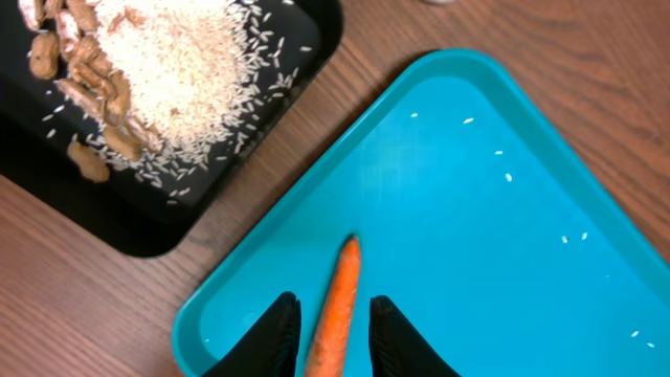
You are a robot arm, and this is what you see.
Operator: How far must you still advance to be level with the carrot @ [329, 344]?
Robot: 0.095m
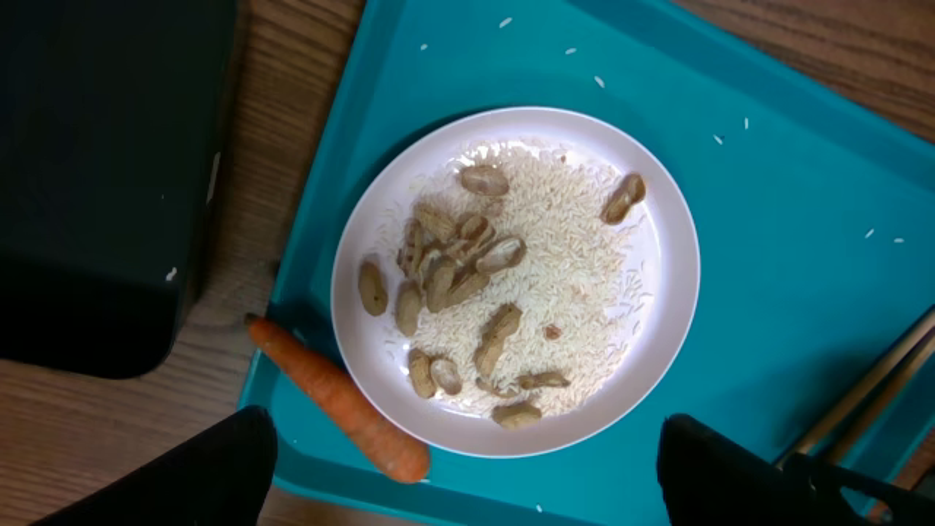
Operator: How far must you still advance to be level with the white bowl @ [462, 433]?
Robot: 0.124m
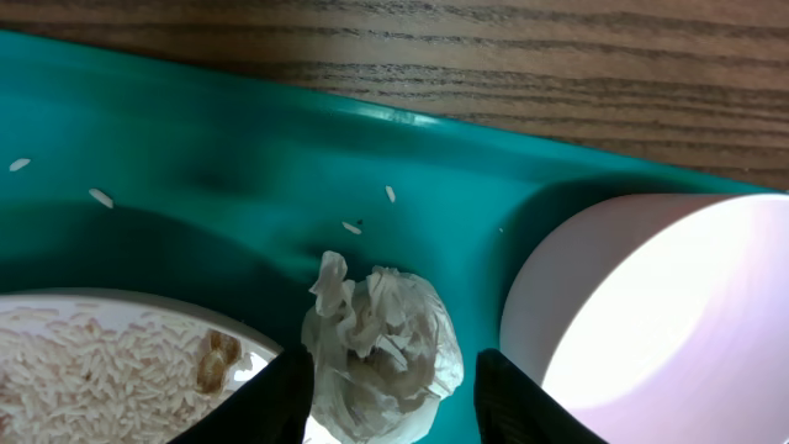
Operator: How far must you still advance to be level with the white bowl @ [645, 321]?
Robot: 0.064m
